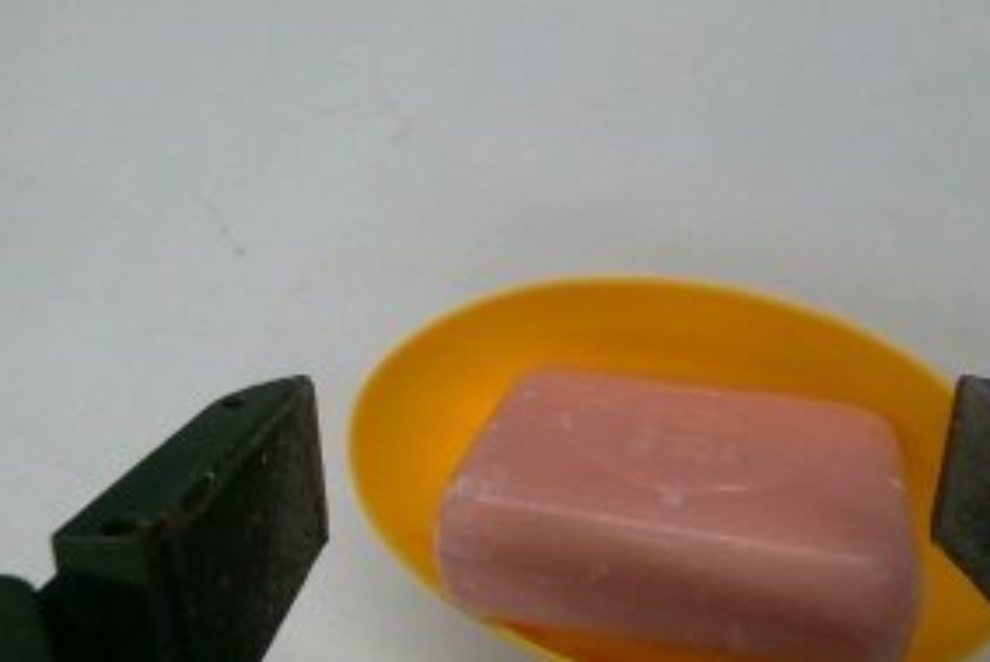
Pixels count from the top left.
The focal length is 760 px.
**Question:** If the image were rotated 180 degrees, which side would the oval orange dish at pixel (655, 327) be on, right or left? Format: JSON
**Answer:** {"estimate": "left"}

**Question:** Swinging the camera to the right, is the pink soap bar at pixel (673, 513) lost from view later or earlier than the middle of the current shot? Format: JSON
**Answer:** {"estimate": "later"}

